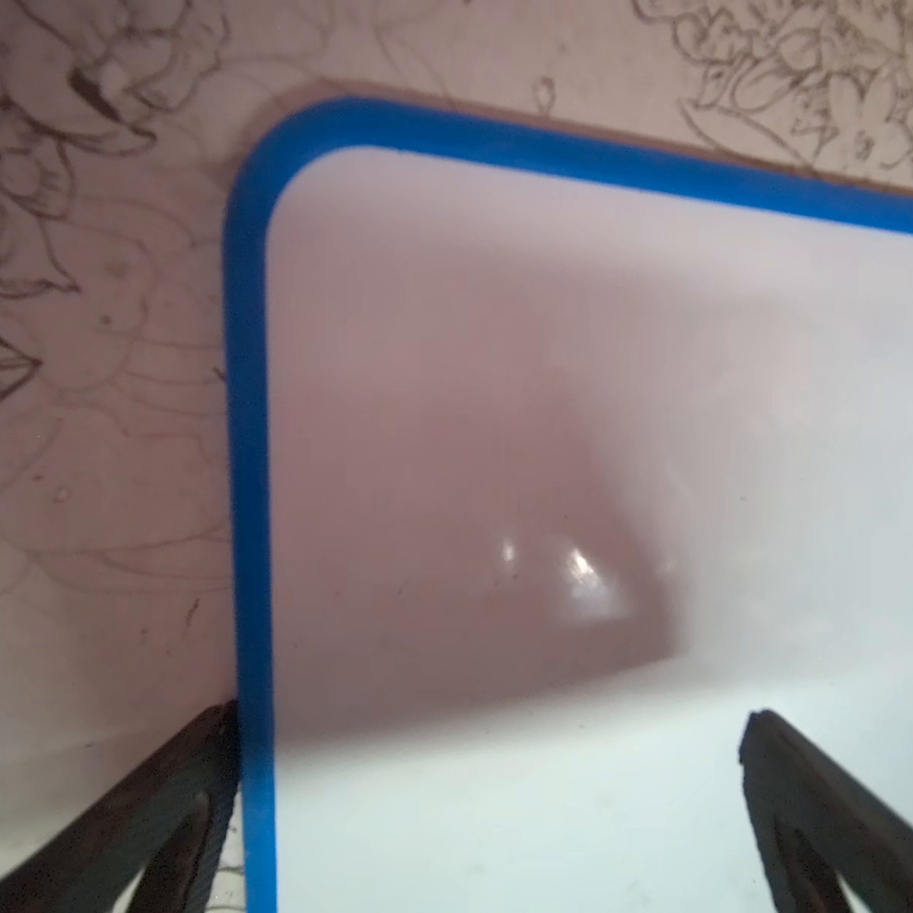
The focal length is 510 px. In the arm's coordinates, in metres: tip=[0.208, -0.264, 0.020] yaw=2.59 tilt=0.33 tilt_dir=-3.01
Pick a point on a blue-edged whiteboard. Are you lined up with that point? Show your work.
Blue-edged whiteboard: at (687, 442)
Spot straight below the gripper: (480, 695)
Error right in the picture ≈ 0.041 m
Error up in the picture ≈ 0.048 m
Picture right, in the arm's axes = (cos(yaw), sin(yaw)) = (cos(2.59), sin(2.59)) = (-0.852, 0.524)
Picture up, in the arm's axes = (-sin(yaw), cos(yaw)) = (-0.524, -0.852)
Move = error right * picture right + error up * picture up = 0.041 * (-0.852, 0.524) + 0.048 * (-0.524, -0.852) = (-0.060, -0.019) m
Target = tip + move = (0.208, -0.264) + (-0.060, -0.019) = (0.148, -0.283) m
Distance to move = sqrt((-0.060)^2 + (-0.019)^2) = 0.063 m
Lined up (within 0.02 m)? 0.063 >= 0.02, so no
